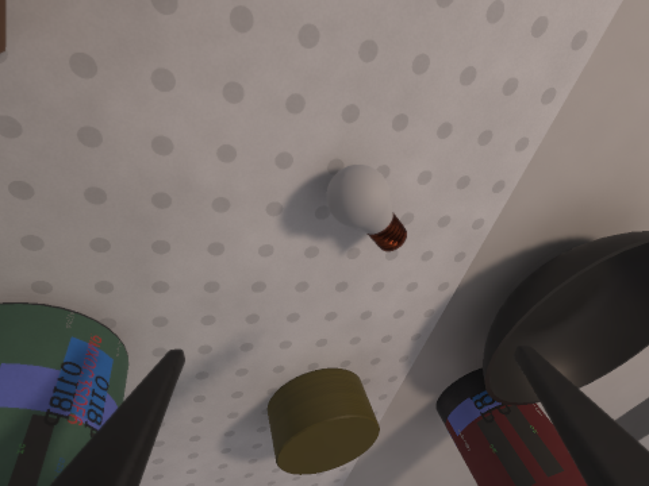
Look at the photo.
The actual distance between point (617, 146) and the bowl at pixel (595, 308) is close to 129 mm.
Going straight from the bulb at pixel (365, 205) to the cylinder at pixel (321, 421) covers 127 mm.
When the bulb at pixel (365, 205) and the bowl at pixel (595, 308) are compared by distance to the camera, the closer is the bulb.
Looking through the camera, the cylinder at pixel (321, 421) is about 196 mm away.
In terms of distance to the camera, between point (625, 154) and point (555, 110) the larger belongs to point (625, 154).
